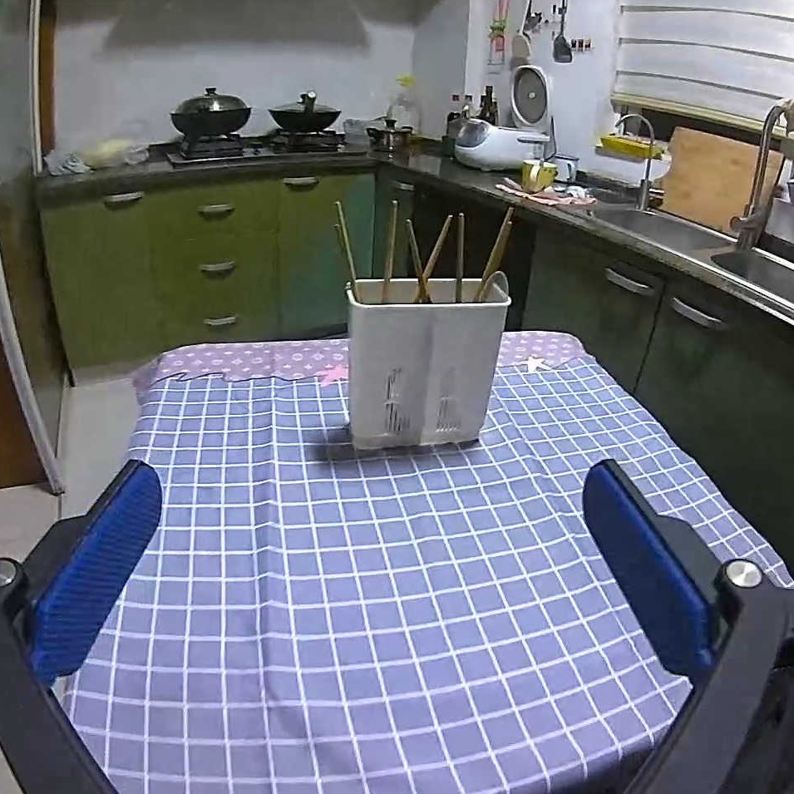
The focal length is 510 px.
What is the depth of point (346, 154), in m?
1.957
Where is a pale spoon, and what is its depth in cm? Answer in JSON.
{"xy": [496, 283], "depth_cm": 49.5}
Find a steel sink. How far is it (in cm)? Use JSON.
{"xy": [783, 274], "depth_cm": 89.1}
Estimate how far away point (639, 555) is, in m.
0.081
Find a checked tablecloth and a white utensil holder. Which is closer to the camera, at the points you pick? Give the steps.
Checked tablecloth: pixel (376, 610), depth ≈ 33.1 cm
White utensil holder: pixel (425, 361), depth ≈ 46.2 cm
Comparison: 33.1 < 46.2
Closer: checked tablecloth
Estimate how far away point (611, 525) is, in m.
0.094
